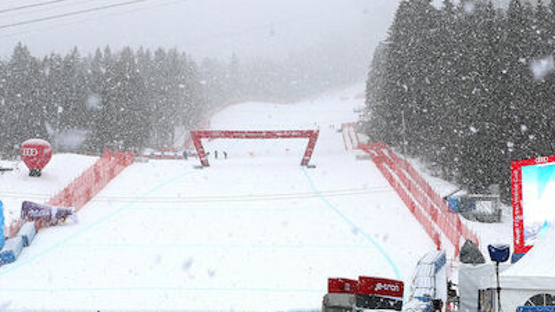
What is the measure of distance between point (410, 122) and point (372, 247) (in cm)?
3209

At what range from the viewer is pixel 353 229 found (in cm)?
3003

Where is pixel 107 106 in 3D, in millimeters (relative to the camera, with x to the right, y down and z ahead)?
(-21119, -6202, 78772)

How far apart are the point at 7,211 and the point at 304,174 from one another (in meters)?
19.7

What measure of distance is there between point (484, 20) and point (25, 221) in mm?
38234

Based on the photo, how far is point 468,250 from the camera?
2044cm

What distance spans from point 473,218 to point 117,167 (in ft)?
76.9

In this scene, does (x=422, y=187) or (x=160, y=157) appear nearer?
(x=422, y=187)

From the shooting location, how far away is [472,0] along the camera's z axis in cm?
6047

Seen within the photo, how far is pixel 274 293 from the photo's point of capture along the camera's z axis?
69.3 ft

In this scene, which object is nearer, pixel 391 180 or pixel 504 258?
pixel 504 258

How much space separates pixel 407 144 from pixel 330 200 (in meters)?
25.2

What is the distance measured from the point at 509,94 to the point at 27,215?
109ft

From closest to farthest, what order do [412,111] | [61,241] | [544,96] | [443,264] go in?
[443,264]
[61,241]
[544,96]
[412,111]

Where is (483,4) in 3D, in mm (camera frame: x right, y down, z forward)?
(19438, -14278, 61722)

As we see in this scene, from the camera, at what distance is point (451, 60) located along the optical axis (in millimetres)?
54085

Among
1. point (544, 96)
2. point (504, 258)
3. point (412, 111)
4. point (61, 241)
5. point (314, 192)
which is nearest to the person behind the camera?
point (504, 258)

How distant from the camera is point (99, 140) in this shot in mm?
77838

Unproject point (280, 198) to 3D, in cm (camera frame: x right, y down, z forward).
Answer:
(19, 248, 3675)

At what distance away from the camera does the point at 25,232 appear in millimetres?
27598

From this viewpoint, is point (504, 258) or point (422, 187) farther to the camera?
point (422, 187)

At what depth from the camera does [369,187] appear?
39.6m

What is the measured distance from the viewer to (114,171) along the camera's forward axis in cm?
4257
